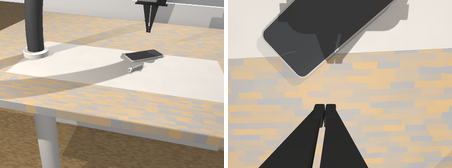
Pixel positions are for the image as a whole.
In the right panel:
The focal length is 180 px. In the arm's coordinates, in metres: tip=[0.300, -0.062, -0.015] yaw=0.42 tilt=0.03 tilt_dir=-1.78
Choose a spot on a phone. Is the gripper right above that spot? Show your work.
Phone: pixel (318, 30)
Where the gripper would land: (330, 83)
Gap right in the picture ≈ -0.012 m
Gap up in the picture ≈ 0.062 m
Picture right, in the arm's axes = (cos(yaw), sin(yaw)) = (cos(0.42), sin(0.42)) = (0.913, 0.408)
Picture up, in the arm's axes = (-sin(yaw), cos(yaw)) = (-0.408, 0.913)
Move = gap right × picture right + gap up × picture up = -0.012 × (0.913, 0.408) + 0.062 × (-0.408, 0.913) = (-0.036, 0.052) m
New position = tip + move = (0.300, -0.062) + (-0.036, 0.052) = (0.264, -0.010) m
Distance to move = √((-0.036)² + 0.052²) = 0.063 m
Lined up (within 0.02 m)? 0.063 ≥ 0.02, so no
